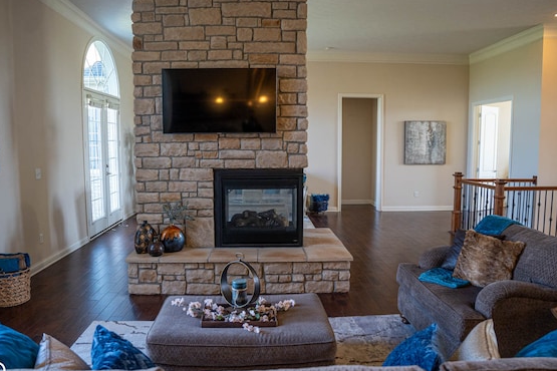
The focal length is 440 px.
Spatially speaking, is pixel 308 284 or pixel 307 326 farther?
pixel 308 284

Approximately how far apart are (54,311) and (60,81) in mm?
3010

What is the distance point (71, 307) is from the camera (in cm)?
386

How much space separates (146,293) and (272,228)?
54.7 inches

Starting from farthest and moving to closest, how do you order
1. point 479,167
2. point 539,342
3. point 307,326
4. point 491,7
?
point 479,167
point 491,7
point 307,326
point 539,342

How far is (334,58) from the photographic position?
8706 millimetres

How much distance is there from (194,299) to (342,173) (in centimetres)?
742

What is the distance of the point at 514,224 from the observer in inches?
132

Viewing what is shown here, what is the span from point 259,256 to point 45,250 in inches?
105

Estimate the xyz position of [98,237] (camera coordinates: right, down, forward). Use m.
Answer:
(-2.72, 0.78, 6.63)

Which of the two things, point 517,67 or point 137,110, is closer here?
point 137,110

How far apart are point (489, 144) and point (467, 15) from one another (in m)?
3.54

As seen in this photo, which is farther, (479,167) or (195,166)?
(479,167)

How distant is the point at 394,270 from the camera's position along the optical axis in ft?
16.4

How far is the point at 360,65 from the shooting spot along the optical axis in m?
8.80

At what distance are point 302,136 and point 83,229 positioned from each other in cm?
362

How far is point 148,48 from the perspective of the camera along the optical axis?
170 inches

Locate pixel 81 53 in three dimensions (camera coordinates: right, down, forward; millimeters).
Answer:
(-2728, -1829, 6079)

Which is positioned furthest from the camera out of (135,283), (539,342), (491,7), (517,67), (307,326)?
(517,67)

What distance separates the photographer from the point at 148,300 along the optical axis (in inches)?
160

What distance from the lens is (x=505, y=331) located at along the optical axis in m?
2.62

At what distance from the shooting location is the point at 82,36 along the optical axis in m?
6.11

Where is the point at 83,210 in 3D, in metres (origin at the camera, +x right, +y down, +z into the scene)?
(-2.74, 0.35, 6.17)
